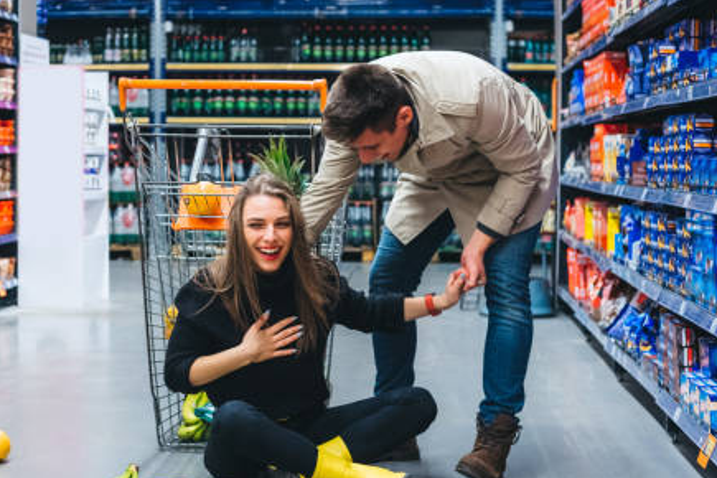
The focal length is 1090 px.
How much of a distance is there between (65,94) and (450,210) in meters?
4.17

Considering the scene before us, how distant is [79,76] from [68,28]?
4.79 meters

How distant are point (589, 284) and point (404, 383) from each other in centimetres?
264

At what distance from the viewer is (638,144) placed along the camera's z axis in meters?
4.67

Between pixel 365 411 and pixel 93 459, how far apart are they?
0.91m

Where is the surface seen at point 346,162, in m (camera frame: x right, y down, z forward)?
(-0.03, -0.22, 3.08)

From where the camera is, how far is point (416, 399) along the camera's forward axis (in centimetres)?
309

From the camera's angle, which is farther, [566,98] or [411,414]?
[566,98]

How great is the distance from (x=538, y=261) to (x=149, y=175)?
25.3 ft

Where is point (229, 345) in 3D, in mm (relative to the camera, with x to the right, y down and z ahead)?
(-344, 284, 2907)

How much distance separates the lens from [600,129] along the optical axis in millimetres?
5648

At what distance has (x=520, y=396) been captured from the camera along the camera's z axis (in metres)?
3.17

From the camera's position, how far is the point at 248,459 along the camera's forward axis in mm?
2955

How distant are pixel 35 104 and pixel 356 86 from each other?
4.63 metres

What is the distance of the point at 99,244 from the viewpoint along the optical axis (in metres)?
7.04

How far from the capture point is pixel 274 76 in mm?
10963

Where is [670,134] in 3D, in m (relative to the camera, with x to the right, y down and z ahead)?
(1.12, -0.38, 4.00)

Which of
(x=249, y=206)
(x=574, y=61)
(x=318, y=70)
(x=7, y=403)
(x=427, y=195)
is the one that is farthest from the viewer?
(x=318, y=70)

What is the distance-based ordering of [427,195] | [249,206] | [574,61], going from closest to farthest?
[249,206] < [427,195] < [574,61]

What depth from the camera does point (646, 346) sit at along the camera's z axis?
4.32 meters

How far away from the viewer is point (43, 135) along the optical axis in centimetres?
675

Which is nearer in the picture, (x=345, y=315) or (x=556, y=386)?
(x=345, y=315)

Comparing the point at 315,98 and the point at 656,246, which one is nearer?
the point at 656,246
